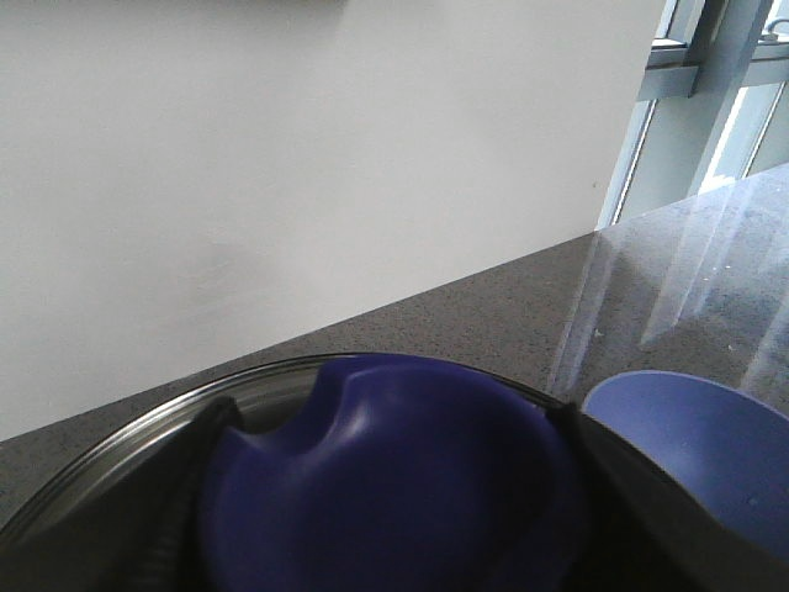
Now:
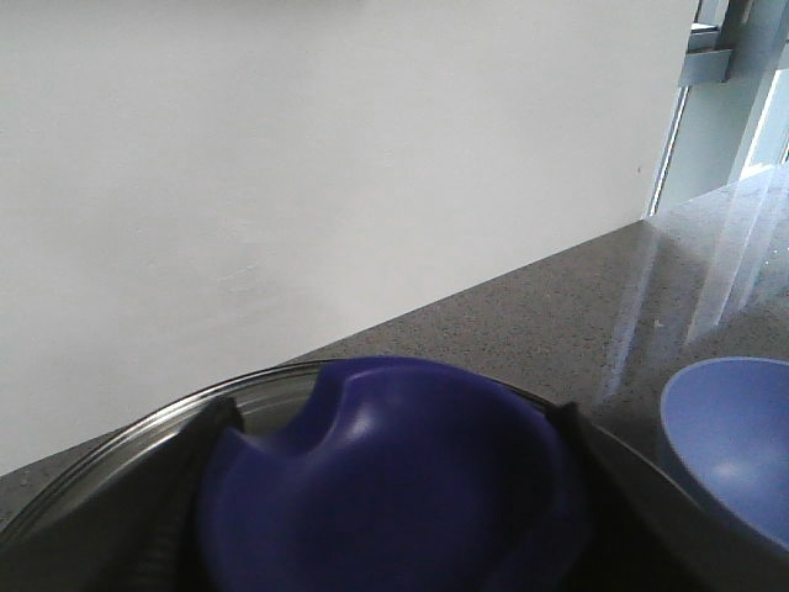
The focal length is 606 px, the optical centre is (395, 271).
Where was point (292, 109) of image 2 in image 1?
[266, 122]
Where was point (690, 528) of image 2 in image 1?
on the gripper
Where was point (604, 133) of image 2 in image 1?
[562, 151]
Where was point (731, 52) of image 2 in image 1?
[698, 69]
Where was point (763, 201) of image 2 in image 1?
[710, 219]
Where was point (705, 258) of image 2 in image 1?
[649, 272]
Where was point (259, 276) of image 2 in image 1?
[228, 274]
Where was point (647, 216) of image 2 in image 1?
[602, 227]
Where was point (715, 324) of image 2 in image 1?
[650, 335]
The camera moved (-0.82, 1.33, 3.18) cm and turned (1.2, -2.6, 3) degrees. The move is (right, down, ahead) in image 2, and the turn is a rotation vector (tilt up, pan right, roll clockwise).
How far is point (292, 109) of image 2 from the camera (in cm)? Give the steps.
Same point in image 1: (266, 122)
Lens distortion: small
Corrected for the turn = (266, 122) rotated by (-1.2, 2.6, -3) degrees = (288, 143)
Shift in y = 143 - 109 = 34 px
Pixels from centre = 143 - 271 = -128 px
Depth = (focal length × move down - pixels from centre × move ahead) / shift = (606 × 1.33 - (-128) × 3.18) / 34 = (805.98 - (-407.04)) / 34 = 1213.02 / 34 = 35.7 cm
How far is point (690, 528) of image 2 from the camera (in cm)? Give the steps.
Same point in image 1: it moves with the camera, so can't triangulate
Estimated depth ≈ 6.9 cm
